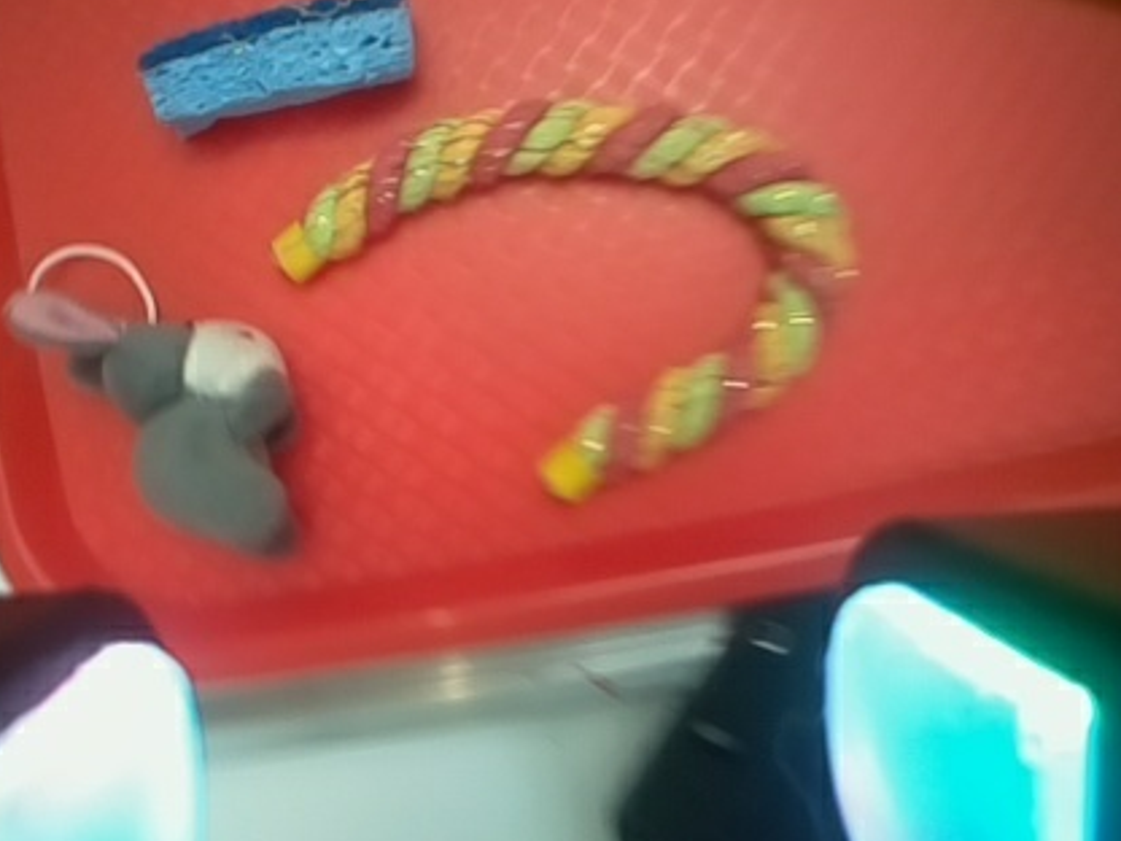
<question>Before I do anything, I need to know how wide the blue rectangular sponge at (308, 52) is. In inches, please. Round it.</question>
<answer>I'd put it at 1 inch.</answer>
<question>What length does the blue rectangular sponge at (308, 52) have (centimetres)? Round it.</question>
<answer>I'd put the blue rectangular sponge at (308, 52) at 7 centimetres.</answer>
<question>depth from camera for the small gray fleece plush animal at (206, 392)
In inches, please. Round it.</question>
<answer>Somewhere near 8 inches.</answer>
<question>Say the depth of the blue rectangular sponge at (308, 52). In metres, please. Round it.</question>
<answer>0.21 metres or so.</answer>
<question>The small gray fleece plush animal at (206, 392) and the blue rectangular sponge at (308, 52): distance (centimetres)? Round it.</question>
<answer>Approximately 8 centimetres.</answer>
